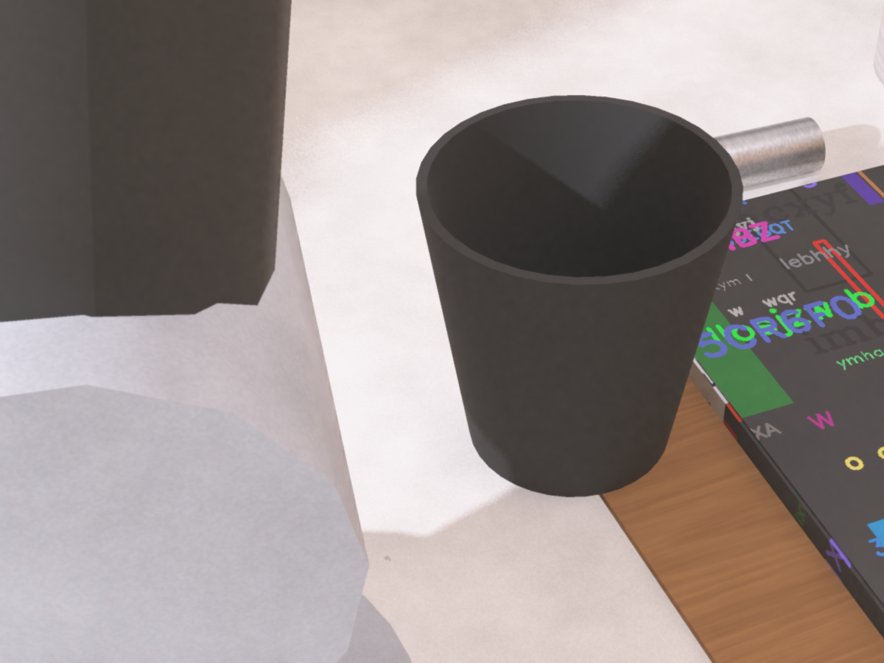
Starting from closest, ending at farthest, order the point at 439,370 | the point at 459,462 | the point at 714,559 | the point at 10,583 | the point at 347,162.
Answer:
the point at 10,583 < the point at 714,559 < the point at 459,462 < the point at 439,370 < the point at 347,162

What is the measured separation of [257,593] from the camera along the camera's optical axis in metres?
0.253

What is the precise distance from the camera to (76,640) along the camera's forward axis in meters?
0.252

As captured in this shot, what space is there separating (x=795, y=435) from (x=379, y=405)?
0.425 feet

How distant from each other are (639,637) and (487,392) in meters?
0.079

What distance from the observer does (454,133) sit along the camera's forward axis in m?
0.437

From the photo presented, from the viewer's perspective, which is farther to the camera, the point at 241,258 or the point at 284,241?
the point at 284,241

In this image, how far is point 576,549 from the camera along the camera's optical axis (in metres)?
0.442

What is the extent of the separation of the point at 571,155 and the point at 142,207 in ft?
0.828

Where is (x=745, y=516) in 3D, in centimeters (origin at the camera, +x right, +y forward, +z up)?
(8.8, 44.7, -5.4)

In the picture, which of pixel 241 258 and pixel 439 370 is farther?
pixel 439 370

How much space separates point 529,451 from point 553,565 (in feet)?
0.108

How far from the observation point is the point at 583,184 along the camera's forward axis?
463 mm

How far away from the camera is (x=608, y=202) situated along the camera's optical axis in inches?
18.28

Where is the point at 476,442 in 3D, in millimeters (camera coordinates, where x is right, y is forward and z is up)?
(11, 463, -33)

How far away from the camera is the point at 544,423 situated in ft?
1.408

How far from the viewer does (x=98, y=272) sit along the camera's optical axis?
225mm

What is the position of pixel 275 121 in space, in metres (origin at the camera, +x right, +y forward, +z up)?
(-0.027, 0.244, 0.033)

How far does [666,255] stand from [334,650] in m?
0.225

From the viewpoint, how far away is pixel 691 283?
39.9cm

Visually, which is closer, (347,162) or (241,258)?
(241,258)

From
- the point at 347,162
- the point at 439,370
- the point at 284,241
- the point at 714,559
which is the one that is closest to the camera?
the point at 284,241
